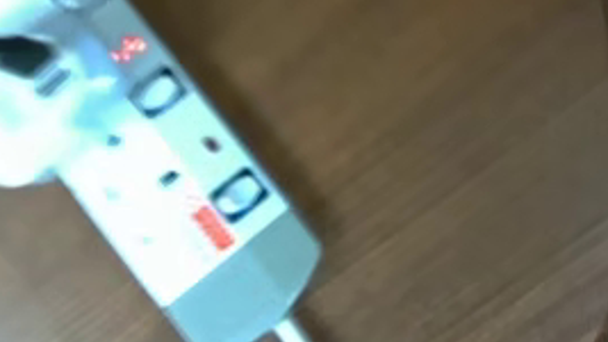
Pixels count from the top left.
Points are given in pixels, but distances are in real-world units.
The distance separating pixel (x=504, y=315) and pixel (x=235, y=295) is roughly 11 centimetres.
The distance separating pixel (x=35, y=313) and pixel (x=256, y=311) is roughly 11 centimetres.
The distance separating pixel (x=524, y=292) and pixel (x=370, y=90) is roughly 11 centimetres.
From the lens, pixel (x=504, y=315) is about 33 centimetres away.
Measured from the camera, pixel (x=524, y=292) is 33 centimetres away.
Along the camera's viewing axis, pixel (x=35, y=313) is 34 centimetres out.
